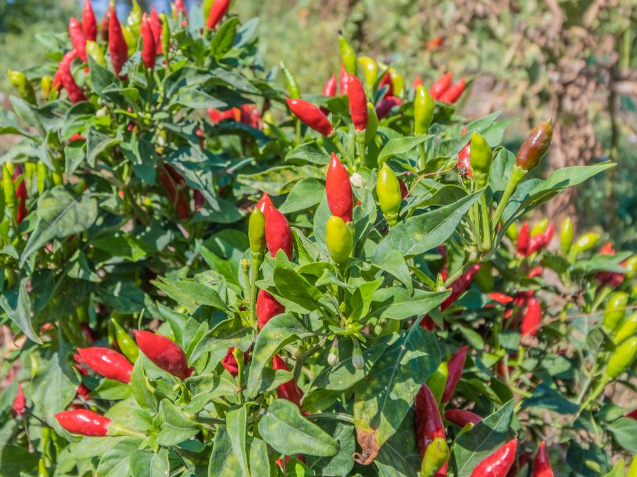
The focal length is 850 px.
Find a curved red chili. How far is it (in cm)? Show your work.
Position in the image: (339, 189)
Edges: (332, 152), (345, 222)
Size in pixels = sqrt((345 - 332)^2 + (222 - 152)^2) = 71 px
Actual size ≈ 3.6 cm
Distance from the camera = focal length * actual size / size in pixels = 850 * 3.6 / 71 = 43.1 cm
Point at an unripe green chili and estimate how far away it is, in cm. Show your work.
Position in the image: (388, 194)
Edges: (385, 163), (393, 226)
Size in pixels = sqrt((393 - 385)^2 + (226 - 163)^2) = 64 px
Actual size ≈ 3.2 cm
Distance from the camera = focal length * actual size / size in pixels = 850 * 3.2 / 64 = 42.5 cm
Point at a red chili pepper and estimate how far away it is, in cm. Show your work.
Position in the image: (116, 43)
Edges: (111, 8), (119, 75)
Size in pixels = sqrt((119 - 111)^2 + (75 - 8)^2) = 67 px
Actual size ≈ 4.3 cm
Distance from the camera = focal length * actual size / size in pixels = 850 * 4.3 / 67 = 54.6 cm
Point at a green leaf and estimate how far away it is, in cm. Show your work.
Position in the image: (392, 389)
Edges: (356, 459), (424, 331)
Size in pixels = sqrt((424 - 356)^2 + (459 - 331)^2) = 145 px
Actual size ≈ 7.3 cm
Distance from the camera = focal length * actual size / size in pixels = 850 * 7.3 / 145 = 42.8 cm
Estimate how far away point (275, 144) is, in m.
0.61
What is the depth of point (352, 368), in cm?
42.6
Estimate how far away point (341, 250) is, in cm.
40.0
